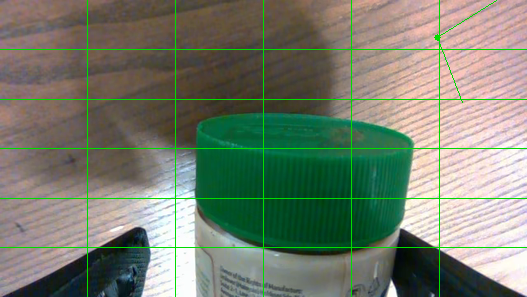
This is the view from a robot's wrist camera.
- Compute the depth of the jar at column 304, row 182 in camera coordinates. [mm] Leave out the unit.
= 56
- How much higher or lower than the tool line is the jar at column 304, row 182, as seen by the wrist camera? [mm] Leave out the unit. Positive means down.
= -41
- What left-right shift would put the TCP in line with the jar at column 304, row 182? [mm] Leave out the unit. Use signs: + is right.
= +9
